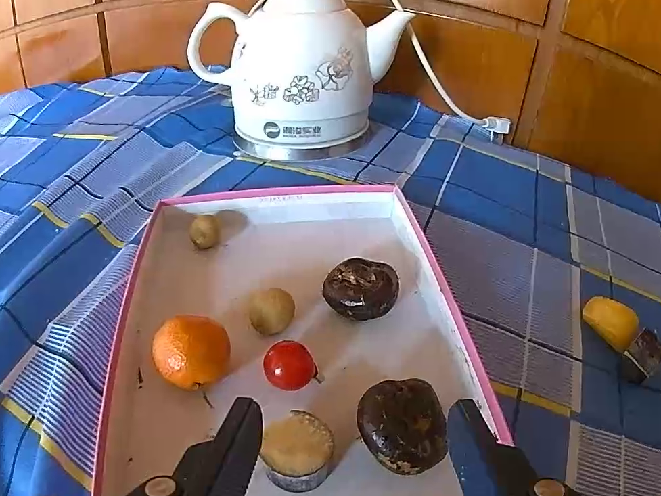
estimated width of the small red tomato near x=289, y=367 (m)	0.025
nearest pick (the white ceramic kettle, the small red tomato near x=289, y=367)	small red tomato
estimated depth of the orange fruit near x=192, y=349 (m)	0.190
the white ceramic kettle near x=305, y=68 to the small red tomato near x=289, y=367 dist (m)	0.276
